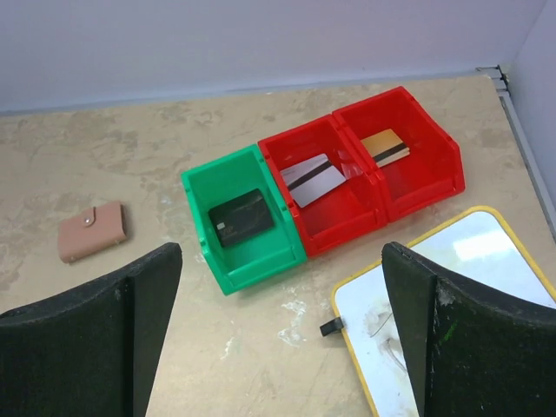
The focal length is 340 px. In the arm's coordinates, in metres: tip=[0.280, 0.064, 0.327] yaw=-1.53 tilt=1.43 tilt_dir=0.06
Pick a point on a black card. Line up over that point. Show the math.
Black card: pixel (245, 216)
Going straight down, the gripper lands at: (321, 356)
Offset right in the image ≈ -0.103 m
Offset up in the image ≈ 0.200 m
Image right, in the arm's axes = (cos(yaw), sin(yaw)) = (cos(-1.53), sin(-1.53)) = (0.041, -0.999)
Image up, in the arm's axes = (-sin(yaw), cos(yaw)) = (0.999, 0.041)
Move = offset right × image right + offset up × image up = -0.103 × (0.041, -0.999) + 0.200 × (0.999, 0.041) = (0.196, 0.111) m
New position = tip + move = (0.280, 0.064) + (0.196, 0.111) = (0.476, 0.175) m
Distance to move = √(0.196² + 0.111²) = 0.225 m
Lined up before moving (within 0.02 m)? 0.225 ≥ 0.02, so no
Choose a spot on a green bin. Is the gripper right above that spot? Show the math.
Green bin: pixel (260, 269)
Going straight down, the gripper lands at: (321, 356)
Offset right in the image ≈ -0.072 m
Offset up in the image ≈ 0.102 m
Image right, in the arm's axes = (cos(yaw), sin(yaw)) = (cos(-1.53), sin(-1.53)) = (0.041, -0.999)
Image up, in the arm's axes = (-sin(yaw), cos(yaw)) = (0.999, 0.041)
Move = offset right × image right + offset up × image up = -0.072 × (0.041, -0.999) + 0.102 × (0.999, 0.041) = (0.099, 0.076) m
New position = tip + move = (0.280, 0.064) + (0.099, 0.076) = (0.379, 0.140) m
Distance to move = √(0.099² + 0.076²) = 0.125 m
Lined up (within 0.02 m)? 0.125 ≥ 0.02, so no
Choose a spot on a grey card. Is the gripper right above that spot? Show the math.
Grey card: pixel (313, 178)
Going straight down, the gripper lands at: (321, 356)
Offset right in the image ≈ 0.003 m
Offset up in the image ≈ 0.260 m
Image right, in the arm's axes = (cos(yaw), sin(yaw)) = (cos(-1.53), sin(-1.53)) = (0.041, -0.999)
Image up, in the arm's axes = (-sin(yaw), cos(yaw)) = (0.999, 0.041)
Move = offset right × image right + offset up × image up = 0.003 × (0.041, -0.999) + 0.260 × (0.999, 0.041) = (0.260, 0.008) m
New position = tip + move = (0.280, 0.064) + (0.260, 0.008) = (0.540, 0.072) m
Distance to move = √(0.260² + 0.008²) = 0.260 m
Lined up (within 0.02 m)? 0.260 ≥ 0.02, so no
